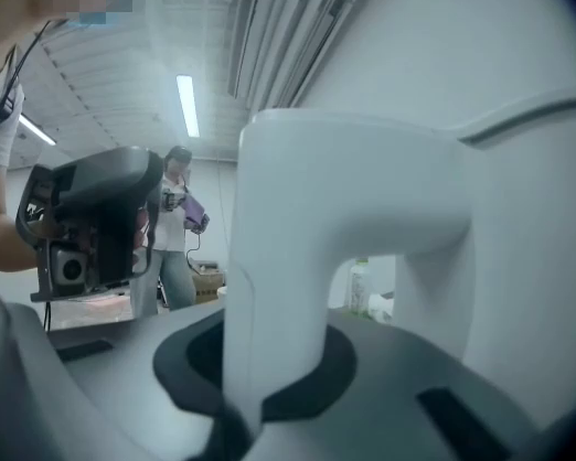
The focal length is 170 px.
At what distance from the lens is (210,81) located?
1.406m

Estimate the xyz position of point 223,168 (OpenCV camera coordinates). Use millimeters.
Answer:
(-1360, -1317, 3211)

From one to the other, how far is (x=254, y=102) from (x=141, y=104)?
1.666m

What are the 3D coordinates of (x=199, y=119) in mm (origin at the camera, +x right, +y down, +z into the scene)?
(-1338, -1689, 2007)

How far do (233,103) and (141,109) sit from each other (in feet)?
4.583

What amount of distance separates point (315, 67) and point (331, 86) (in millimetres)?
310

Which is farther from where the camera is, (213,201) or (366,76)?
(213,201)

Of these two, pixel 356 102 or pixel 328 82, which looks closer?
pixel 356 102

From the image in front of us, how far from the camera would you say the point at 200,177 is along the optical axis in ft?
9.950

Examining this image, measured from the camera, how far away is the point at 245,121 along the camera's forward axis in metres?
2.238

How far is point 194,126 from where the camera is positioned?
1.851m

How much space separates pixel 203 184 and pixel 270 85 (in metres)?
2.354

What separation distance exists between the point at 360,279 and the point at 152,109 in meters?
3.021

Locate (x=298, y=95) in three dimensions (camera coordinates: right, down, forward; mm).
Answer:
(142, -1428, 1453)

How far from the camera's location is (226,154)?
303.0 centimetres

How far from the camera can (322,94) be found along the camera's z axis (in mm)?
1202

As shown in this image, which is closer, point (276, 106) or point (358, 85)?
point (358, 85)

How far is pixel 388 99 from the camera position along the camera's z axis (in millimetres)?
663

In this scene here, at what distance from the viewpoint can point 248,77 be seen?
1326mm

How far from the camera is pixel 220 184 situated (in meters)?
3.160

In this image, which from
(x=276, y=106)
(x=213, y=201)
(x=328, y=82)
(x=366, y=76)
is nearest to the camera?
(x=366, y=76)

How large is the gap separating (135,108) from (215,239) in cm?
261.7

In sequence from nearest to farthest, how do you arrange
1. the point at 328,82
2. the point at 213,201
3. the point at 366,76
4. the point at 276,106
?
the point at 366,76
the point at 328,82
the point at 276,106
the point at 213,201
